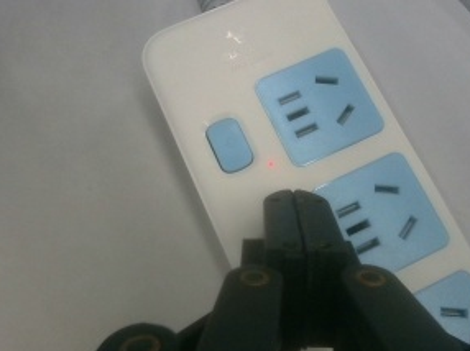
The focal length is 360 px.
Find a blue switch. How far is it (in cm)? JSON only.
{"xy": [225, 136], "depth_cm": 11.8}
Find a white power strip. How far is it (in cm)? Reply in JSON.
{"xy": [281, 120], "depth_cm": 11.9}
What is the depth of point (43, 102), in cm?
15.0
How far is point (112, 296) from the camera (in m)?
0.135
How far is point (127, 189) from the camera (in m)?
0.143
